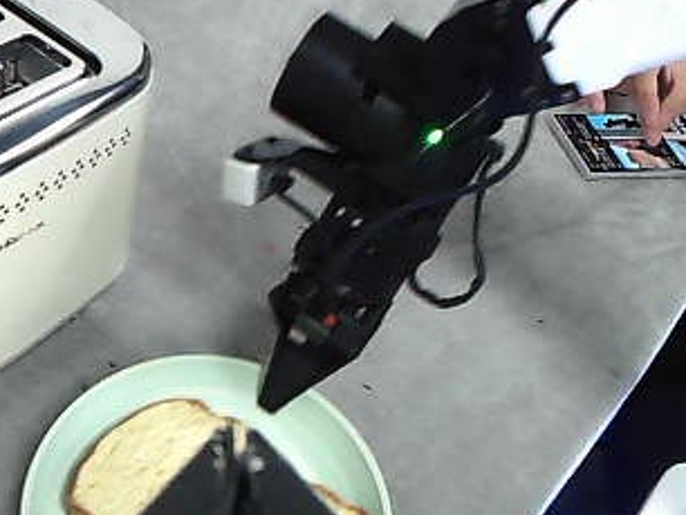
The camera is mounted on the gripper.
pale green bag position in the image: Can't see any pale green bag.
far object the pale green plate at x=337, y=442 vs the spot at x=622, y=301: The spot at x=622, y=301.
